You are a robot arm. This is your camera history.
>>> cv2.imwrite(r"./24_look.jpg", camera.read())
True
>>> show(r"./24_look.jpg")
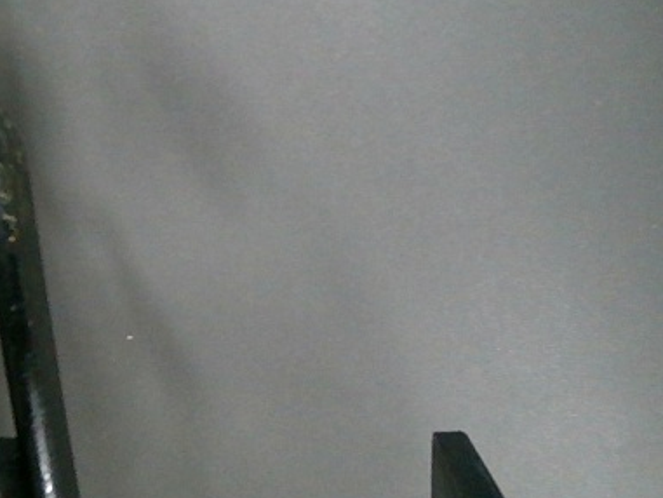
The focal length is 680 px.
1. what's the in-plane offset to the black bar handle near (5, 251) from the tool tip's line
The offset is 0.043 m left and 0.060 m up.
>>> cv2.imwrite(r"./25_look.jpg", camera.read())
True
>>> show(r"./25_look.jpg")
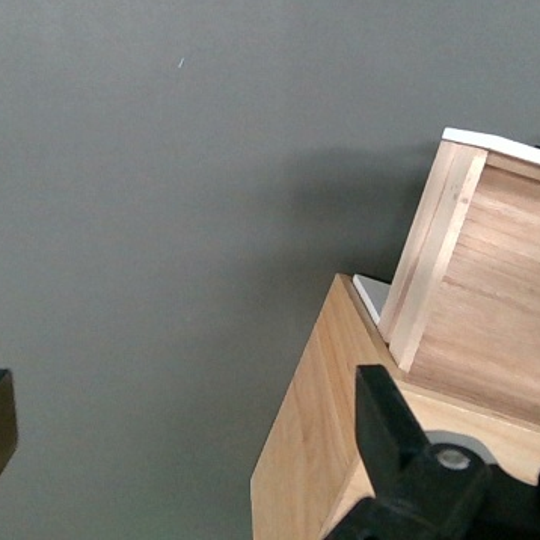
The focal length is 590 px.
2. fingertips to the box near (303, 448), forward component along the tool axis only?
Around 0.321 m forward.
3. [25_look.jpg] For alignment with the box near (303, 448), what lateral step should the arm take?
Roughly 0.078 m right.
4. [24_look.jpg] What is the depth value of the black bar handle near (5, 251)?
It's 0.130 m away.
